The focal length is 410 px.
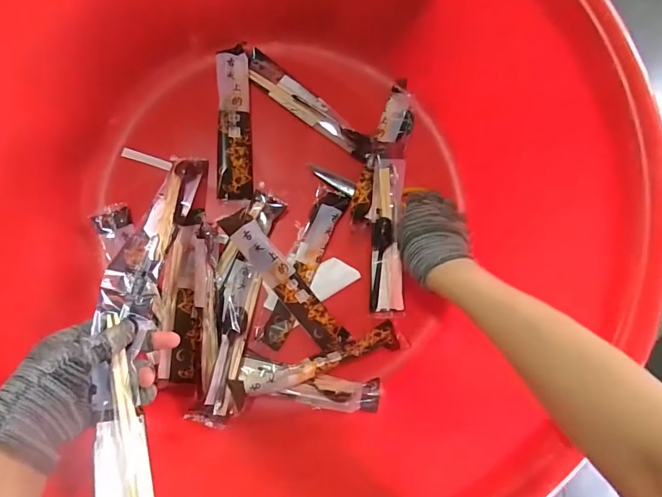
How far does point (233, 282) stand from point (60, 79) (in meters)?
0.32

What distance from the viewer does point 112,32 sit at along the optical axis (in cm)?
48.6

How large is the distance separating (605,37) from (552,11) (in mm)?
70

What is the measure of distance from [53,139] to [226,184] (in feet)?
0.71

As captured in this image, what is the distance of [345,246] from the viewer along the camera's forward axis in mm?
562

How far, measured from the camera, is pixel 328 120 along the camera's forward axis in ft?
1.90

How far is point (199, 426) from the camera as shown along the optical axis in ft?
1.59

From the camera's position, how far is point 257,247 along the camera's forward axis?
509 mm

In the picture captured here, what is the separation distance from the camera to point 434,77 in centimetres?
59.0

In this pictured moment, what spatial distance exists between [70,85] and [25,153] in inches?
3.89

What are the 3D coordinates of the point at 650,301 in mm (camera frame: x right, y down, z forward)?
(272, 46, 382)

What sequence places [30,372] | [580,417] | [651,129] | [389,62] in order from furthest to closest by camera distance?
1. [389,62]
2. [651,129]
3. [580,417]
4. [30,372]

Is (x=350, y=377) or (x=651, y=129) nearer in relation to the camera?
(x=651, y=129)

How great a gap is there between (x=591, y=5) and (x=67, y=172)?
2.003ft

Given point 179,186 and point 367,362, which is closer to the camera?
point 179,186

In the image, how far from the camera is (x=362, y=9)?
23.81 inches

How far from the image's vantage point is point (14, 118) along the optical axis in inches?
16.54

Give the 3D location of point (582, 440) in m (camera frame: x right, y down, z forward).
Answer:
(0.177, 0.136, 0.310)

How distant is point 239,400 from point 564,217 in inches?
16.65

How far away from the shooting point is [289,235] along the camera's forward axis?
22.05 inches

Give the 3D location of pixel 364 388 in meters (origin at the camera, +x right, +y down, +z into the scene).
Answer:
(0.042, 0.179, 0.535)

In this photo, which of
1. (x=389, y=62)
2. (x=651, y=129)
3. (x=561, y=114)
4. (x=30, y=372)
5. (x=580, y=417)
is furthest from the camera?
(x=389, y=62)

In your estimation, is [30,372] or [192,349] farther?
[192,349]
